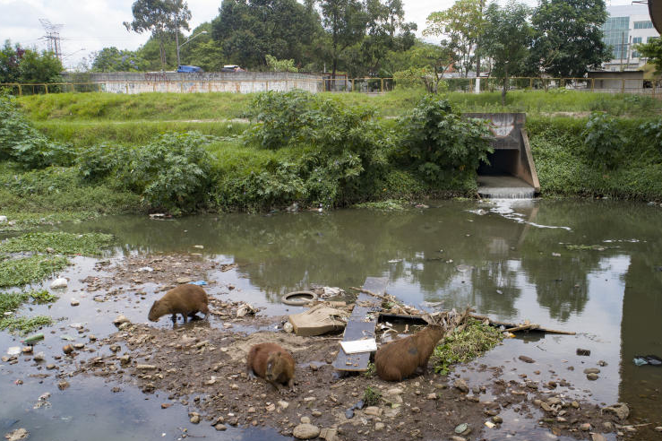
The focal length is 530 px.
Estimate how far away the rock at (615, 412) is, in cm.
506.2
